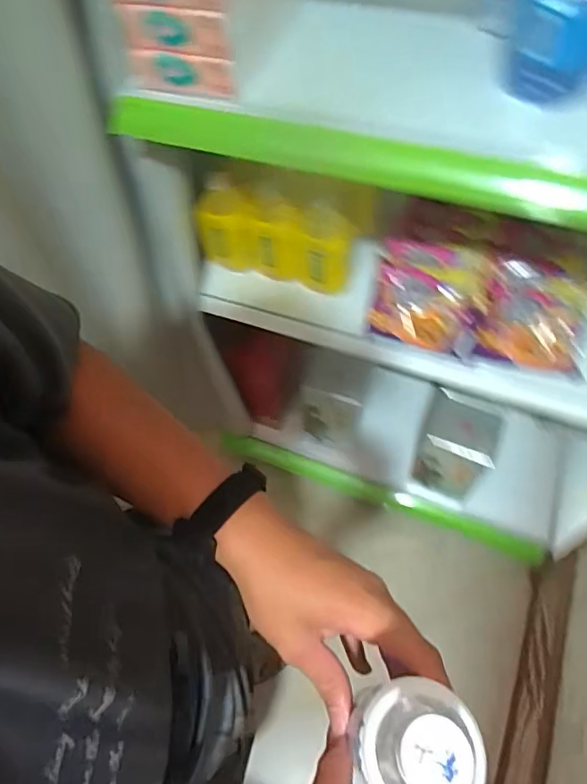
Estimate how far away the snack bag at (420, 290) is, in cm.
88.6
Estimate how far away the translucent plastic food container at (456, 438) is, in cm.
121.8
